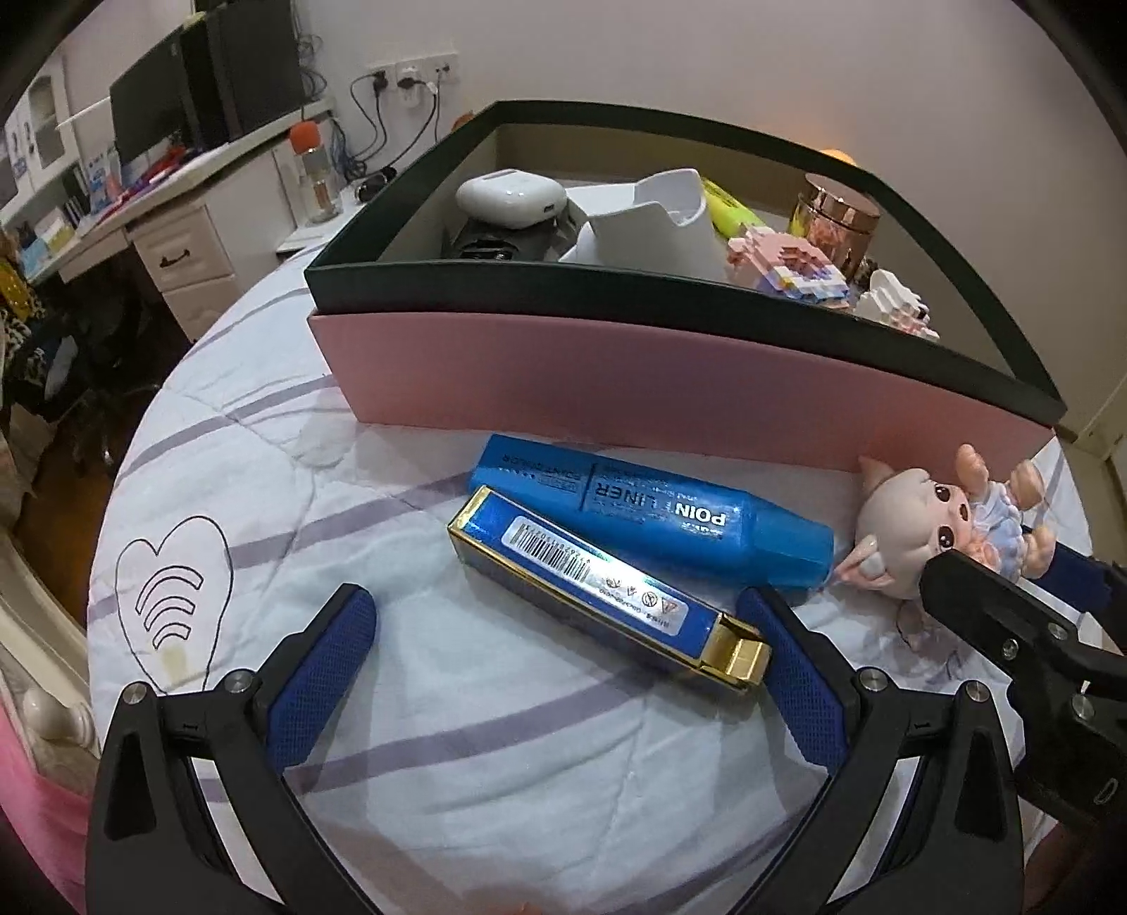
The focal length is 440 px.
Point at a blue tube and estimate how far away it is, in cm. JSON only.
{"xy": [730, 535], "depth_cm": 10.2}
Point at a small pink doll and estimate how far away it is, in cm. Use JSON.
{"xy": [909, 519], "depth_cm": 9.2}
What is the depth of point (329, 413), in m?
0.135
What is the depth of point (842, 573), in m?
0.104
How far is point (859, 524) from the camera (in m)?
0.109
